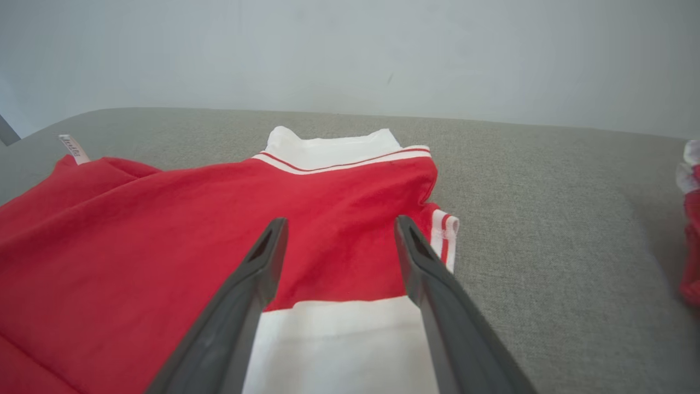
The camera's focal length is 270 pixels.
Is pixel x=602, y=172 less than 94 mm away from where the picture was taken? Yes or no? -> No
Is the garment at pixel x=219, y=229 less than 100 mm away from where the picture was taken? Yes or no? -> No
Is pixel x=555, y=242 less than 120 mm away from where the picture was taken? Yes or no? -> No
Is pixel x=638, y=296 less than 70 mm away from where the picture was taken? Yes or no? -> No
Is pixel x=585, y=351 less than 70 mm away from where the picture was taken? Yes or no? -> No
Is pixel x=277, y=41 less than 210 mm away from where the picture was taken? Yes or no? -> No
